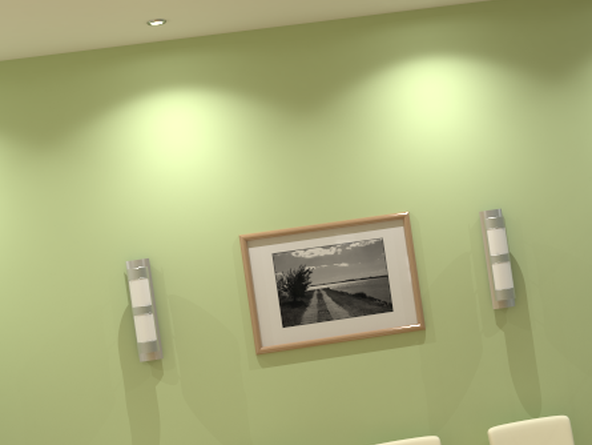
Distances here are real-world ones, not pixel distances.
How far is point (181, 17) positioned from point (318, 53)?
909 millimetres

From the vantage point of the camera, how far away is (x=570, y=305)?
689cm

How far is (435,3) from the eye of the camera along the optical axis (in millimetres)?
6871

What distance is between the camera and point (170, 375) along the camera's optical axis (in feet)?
22.4

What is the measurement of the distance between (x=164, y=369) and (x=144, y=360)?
128 mm

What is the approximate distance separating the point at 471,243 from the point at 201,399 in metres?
1.81

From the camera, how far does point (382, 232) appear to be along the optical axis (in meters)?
6.89

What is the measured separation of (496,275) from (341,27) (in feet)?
5.61

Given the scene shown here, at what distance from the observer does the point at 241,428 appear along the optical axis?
268 inches

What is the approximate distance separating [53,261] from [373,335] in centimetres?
187

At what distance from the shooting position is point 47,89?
6.90 metres

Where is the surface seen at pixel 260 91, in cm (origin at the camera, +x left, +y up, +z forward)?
(20, 76, 692)

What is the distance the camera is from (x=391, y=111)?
22.7ft

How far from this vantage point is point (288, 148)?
691 cm

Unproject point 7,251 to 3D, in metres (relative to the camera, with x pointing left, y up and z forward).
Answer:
(1.63, -0.17, 6.84)

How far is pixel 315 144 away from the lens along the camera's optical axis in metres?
6.91

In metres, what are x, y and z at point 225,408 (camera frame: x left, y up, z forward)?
(0.40, -1.07, 6.82)

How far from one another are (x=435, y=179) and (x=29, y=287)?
2.41 metres
